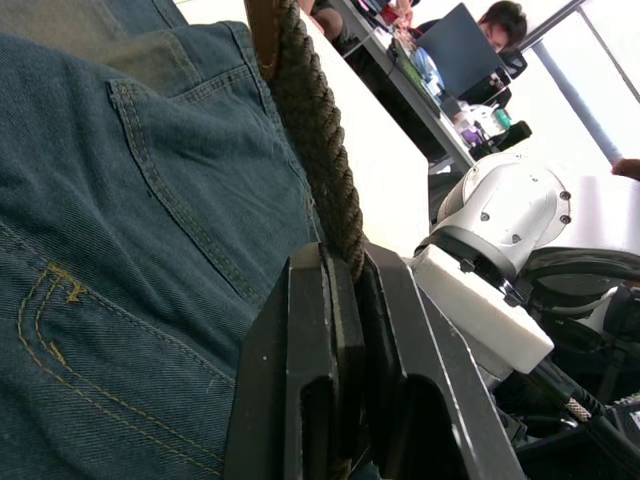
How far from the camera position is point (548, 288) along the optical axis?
0.233m

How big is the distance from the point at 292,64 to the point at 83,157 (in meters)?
0.165

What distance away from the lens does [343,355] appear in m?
0.061

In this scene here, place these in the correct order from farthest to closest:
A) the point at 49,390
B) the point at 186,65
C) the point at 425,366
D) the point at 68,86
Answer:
1. the point at 186,65
2. the point at 68,86
3. the point at 49,390
4. the point at 425,366

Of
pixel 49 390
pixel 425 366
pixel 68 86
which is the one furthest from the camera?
pixel 68 86

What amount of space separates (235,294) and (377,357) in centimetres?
18.1

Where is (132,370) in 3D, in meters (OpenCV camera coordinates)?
(-0.077, 0.055, 0.165)

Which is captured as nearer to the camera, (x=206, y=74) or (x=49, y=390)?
(x=49, y=390)

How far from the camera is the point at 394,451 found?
0.201 ft

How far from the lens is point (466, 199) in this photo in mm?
199

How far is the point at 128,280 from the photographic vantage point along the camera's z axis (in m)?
0.182

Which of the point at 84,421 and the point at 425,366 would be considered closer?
the point at 425,366

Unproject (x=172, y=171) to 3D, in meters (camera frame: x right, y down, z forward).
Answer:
(-0.089, -0.042, 0.244)

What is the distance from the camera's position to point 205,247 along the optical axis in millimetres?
235

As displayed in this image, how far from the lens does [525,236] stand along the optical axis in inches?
7.45

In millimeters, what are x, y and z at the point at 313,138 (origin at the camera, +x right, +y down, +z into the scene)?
(-1, -19, 74)

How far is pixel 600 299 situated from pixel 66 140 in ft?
1.065

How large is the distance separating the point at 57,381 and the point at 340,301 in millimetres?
132

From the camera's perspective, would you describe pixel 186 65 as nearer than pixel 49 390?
No

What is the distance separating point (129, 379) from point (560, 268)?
21.6 cm

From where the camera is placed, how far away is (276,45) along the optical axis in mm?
72

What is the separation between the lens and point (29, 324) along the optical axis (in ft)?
0.482

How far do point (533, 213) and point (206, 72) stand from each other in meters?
0.248
